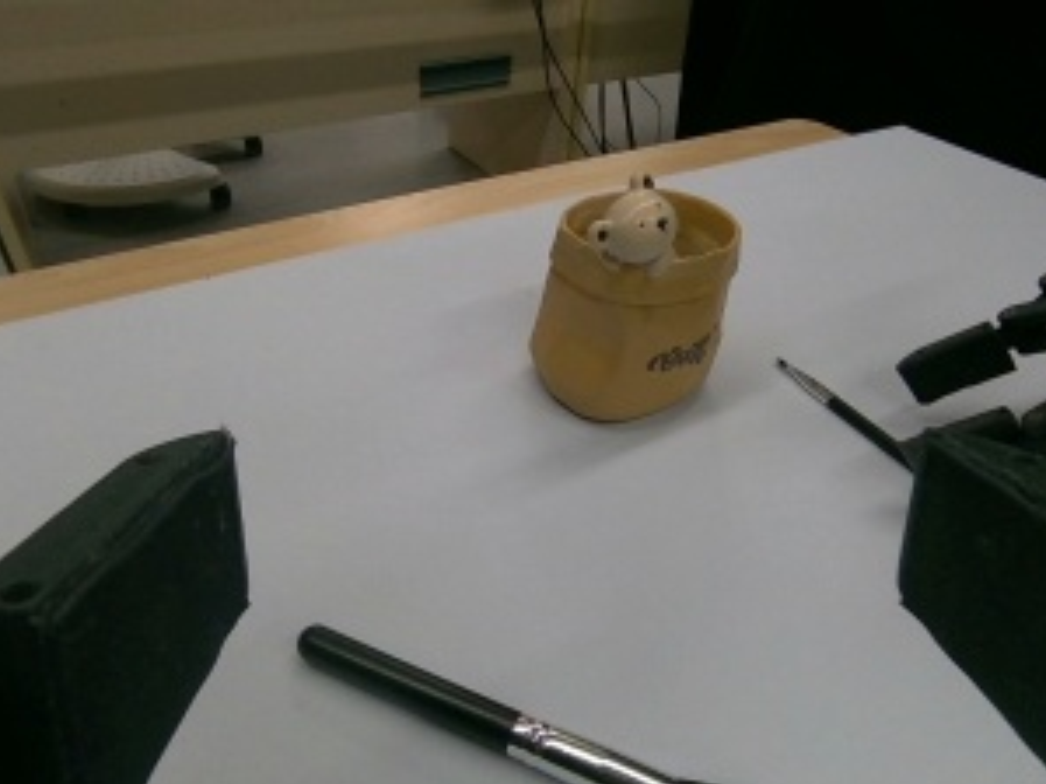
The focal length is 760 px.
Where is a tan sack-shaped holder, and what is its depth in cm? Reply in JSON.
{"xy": [624, 341], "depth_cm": 30.6}
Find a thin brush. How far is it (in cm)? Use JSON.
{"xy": [844, 411], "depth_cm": 34.2}
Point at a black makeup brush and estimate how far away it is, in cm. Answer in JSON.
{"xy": [449, 708], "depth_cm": 22.0}
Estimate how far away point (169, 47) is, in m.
1.274
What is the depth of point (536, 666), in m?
0.241
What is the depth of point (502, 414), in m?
0.338
